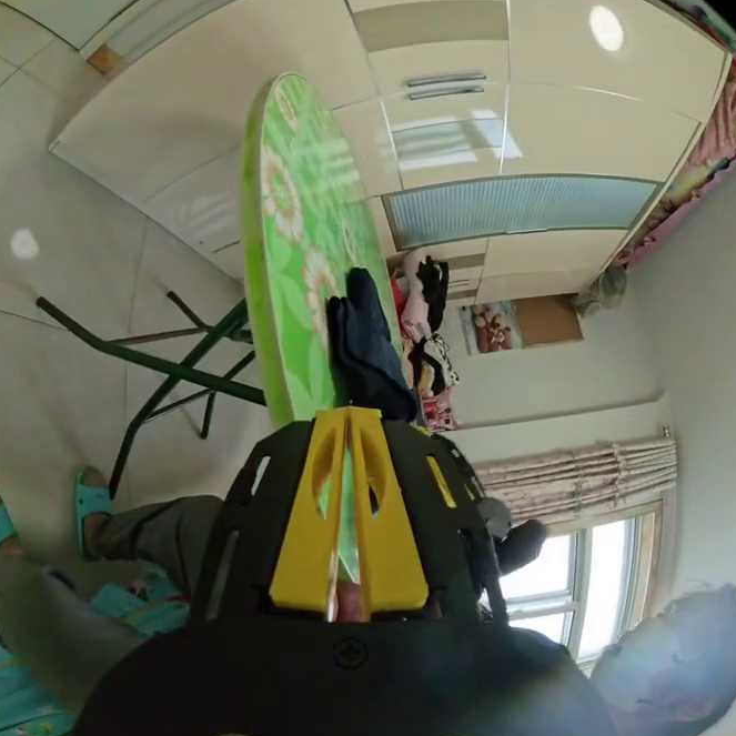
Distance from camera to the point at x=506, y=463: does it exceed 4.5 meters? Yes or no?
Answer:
No
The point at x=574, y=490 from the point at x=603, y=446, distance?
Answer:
0.60 meters
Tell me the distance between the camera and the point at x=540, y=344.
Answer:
3.16 meters
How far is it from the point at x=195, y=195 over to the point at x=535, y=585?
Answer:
4.78 meters
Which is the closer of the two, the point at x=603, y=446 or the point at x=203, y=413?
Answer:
The point at x=203, y=413
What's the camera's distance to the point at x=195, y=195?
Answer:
1.24 meters
